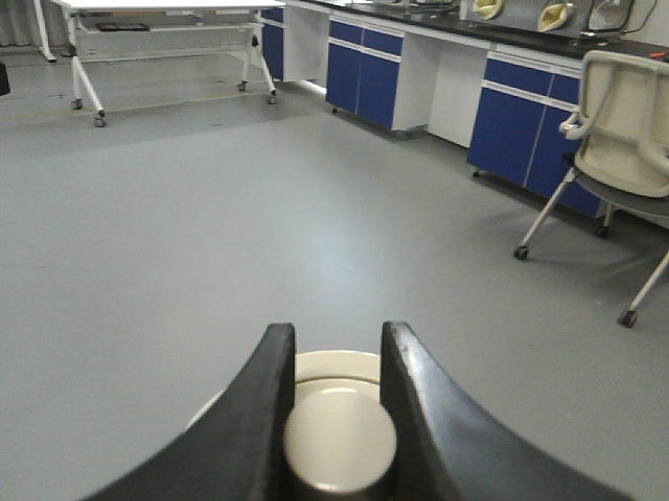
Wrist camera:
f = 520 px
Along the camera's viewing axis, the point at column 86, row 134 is 328.2 centimeters out.
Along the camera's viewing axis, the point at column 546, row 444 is 134.6 centimeters out.
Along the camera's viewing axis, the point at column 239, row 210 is 244.8 centimeters out.
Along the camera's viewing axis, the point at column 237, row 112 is 391.8 centimeters out.
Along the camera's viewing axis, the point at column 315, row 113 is 399.8 centimeters out.
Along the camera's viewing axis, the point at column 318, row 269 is 202.6 centimeters out.
